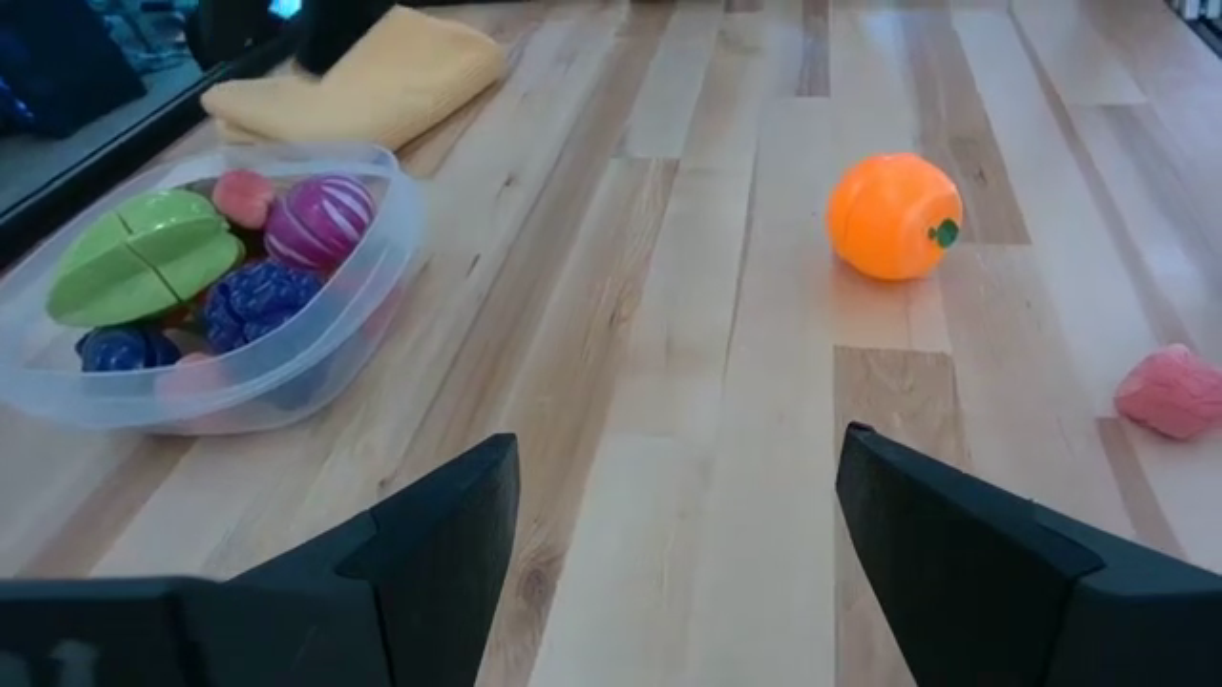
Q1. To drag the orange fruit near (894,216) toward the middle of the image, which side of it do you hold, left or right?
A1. Left

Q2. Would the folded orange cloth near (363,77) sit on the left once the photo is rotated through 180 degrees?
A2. No

